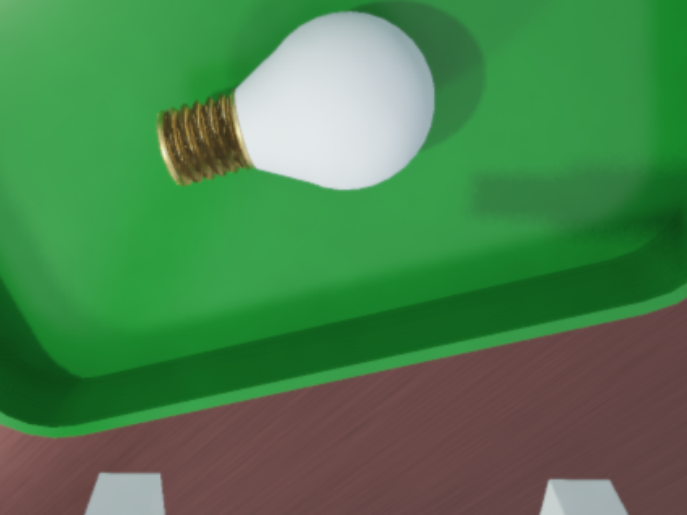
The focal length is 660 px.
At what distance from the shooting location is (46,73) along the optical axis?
8.63 inches

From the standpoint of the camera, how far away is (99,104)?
0.741ft

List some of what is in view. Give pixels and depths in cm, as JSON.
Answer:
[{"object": "bulb", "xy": [311, 110], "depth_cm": 18.0}]

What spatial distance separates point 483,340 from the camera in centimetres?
25.0

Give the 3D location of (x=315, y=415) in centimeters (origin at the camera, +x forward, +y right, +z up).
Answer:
(30.9, -1.4, -7.4)

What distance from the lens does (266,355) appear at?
0.27m

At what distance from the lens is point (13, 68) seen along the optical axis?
218mm

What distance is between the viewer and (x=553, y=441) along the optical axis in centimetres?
32.5

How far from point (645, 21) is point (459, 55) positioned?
62 mm

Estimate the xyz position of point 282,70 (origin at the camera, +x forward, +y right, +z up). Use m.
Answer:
(0.185, -0.017, 0.053)

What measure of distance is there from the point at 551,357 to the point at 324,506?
0.453 feet

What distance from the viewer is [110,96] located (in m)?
0.23

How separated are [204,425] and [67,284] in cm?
9.5

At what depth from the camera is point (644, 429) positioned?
0.32m

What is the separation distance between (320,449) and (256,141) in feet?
0.59
